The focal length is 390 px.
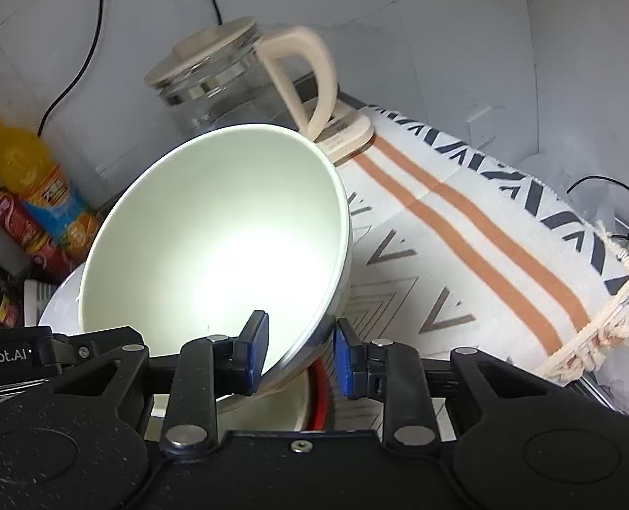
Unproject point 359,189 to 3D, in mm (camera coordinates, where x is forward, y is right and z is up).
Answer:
(428, 50, 72)

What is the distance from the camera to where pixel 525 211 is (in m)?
0.317

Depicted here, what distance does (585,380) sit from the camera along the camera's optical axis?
1.976ft

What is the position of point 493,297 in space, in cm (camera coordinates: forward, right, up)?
(28.7, 14.4, -3.6)

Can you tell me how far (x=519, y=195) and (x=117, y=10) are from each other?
54.9 centimetres

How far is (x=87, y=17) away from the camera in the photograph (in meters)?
0.392

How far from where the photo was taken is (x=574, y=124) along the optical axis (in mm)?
795

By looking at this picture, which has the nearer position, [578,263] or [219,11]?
[578,263]

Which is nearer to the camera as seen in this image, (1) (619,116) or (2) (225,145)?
(2) (225,145)

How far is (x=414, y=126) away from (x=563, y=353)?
0.329m

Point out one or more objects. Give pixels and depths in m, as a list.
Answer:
- striped cloth (473, 241): 0.326 m

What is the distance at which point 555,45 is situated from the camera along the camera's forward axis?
69.0 centimetres

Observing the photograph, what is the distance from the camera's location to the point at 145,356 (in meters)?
0.086

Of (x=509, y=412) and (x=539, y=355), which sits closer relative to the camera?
(x=509, y=412)

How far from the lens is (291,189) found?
18.9 centimetres

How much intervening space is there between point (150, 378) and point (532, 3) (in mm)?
1004

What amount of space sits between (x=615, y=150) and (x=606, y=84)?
0.174 m

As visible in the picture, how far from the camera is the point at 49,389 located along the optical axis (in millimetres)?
61
